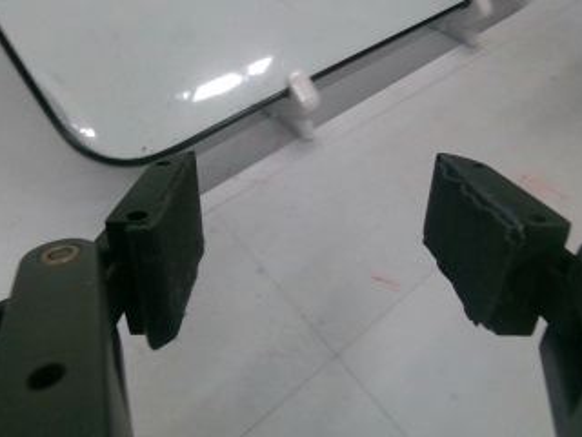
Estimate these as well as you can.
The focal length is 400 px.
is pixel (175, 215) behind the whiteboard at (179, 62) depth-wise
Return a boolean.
false

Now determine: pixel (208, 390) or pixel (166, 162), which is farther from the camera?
pixel (208, 390)

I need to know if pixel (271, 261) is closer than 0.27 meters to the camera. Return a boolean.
true

